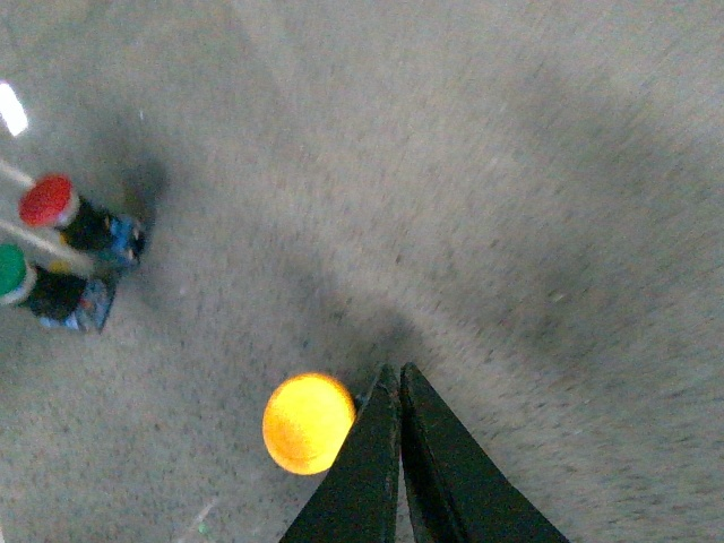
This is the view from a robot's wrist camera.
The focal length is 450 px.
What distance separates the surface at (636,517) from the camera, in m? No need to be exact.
~0.18m
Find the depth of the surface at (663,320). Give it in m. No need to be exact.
~0.21m
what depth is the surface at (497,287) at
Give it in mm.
~237mm
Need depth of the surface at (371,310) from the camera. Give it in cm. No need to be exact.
~25cm
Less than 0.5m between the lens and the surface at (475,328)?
yes
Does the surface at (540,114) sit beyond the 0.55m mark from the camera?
no
